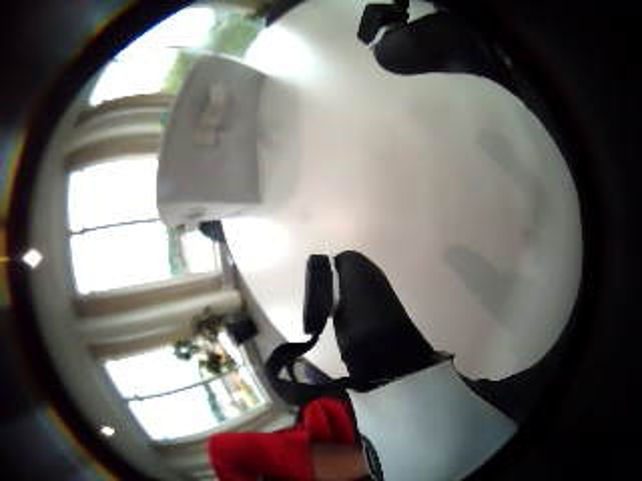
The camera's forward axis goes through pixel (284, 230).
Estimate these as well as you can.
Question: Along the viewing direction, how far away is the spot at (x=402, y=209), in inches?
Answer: ~4.5 inches

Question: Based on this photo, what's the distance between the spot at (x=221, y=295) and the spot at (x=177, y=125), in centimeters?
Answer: ~246.3 centimeters

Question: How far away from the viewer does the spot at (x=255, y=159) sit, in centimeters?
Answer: ~27.6 centimeters

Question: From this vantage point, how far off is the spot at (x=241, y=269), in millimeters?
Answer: ~393 millimeters

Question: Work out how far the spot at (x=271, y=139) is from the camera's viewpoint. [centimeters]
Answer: ~24.4 centimeters

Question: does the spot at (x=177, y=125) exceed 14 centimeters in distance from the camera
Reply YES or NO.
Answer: YES

